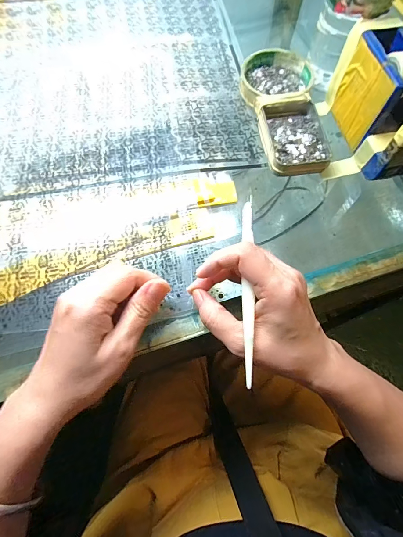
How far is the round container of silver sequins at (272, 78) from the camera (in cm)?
35.5
